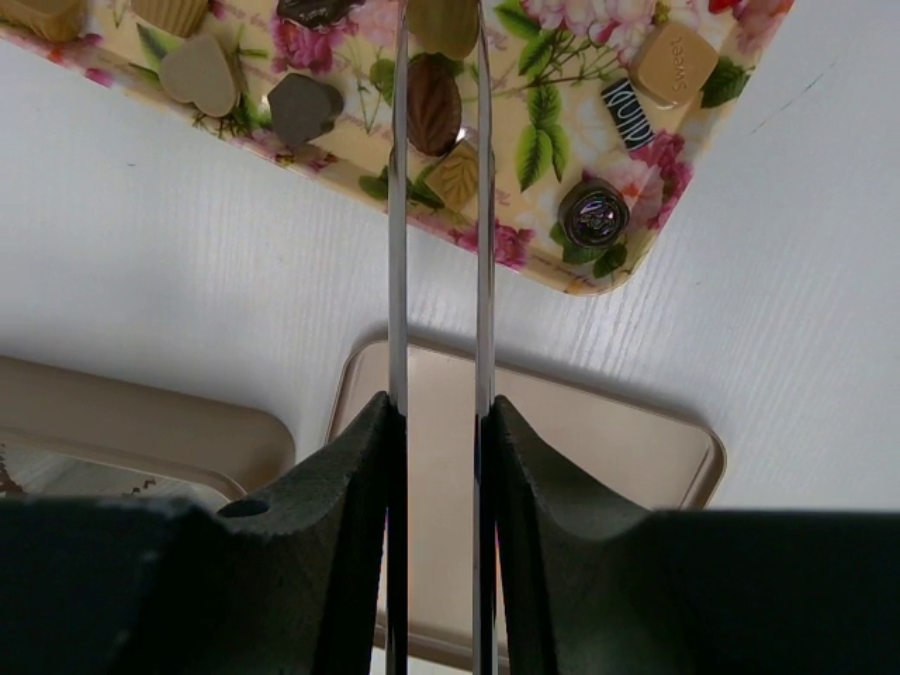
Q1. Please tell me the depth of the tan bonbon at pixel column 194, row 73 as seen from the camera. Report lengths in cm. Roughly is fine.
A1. Around 21 cm

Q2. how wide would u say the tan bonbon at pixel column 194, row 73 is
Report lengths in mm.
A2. Around 26 mm

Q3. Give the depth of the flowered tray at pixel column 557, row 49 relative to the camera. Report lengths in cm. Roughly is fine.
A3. Around 21 cm

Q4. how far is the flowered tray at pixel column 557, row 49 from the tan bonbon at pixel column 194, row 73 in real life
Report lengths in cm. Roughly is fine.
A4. Around 14 cm

